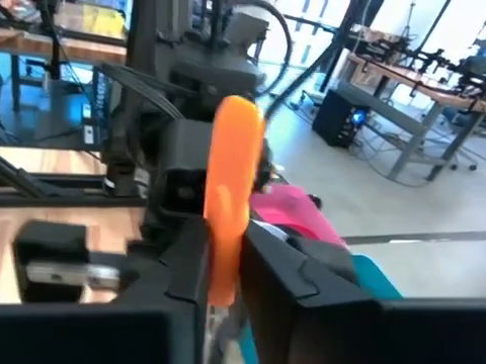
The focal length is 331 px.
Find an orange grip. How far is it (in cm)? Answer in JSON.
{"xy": [235, 192], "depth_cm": 9.4}
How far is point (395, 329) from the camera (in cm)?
3.6
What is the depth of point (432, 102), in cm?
278.4
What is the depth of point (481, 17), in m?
3.380
